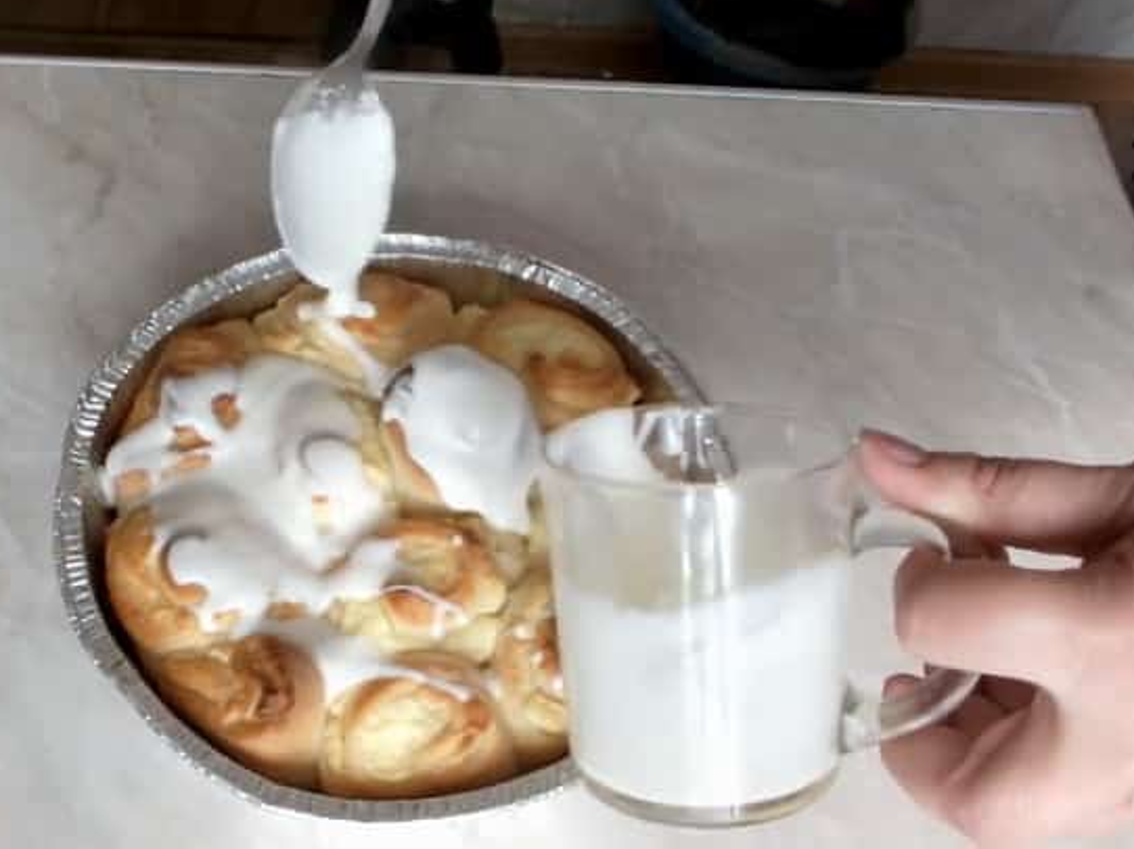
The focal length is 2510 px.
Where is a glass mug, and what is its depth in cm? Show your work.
Location: (718, 611)
Edge pixels: (676, 406), (760, 820)
Size in the image = √((760 − 676)² + (820 − 406)²) = 422 px
Real size ≈ 11.1 cm
Distance from the camera = focal length × real size / size in the image = 2510 × 11.1 / 422 = 66.0 cm
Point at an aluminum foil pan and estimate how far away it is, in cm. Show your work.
Location: (254, 297)
Edge pixels: (122, 686), (517, 254)
Size in the image = √((517 − 122)² + (686 − 254)²) = 585 px
Real size ≈ 19.3 cm
Distance from the camera = focal length × real size / size in the image = 2510 × 19.3 / 585 = 82.8 cm
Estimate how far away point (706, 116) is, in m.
0.982
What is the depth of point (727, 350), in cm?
89.8
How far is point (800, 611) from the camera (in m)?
0.656
